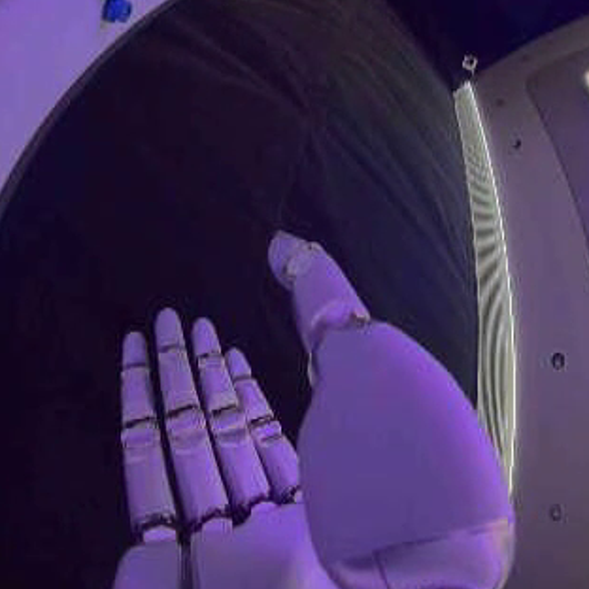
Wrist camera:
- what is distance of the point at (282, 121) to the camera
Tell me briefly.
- 0.74 metres.
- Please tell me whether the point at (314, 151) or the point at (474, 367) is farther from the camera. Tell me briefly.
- The point at (474, 367) is the farther one.
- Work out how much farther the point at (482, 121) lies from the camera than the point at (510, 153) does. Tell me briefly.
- The point at (482, 121) is farther by 0.23 metres.
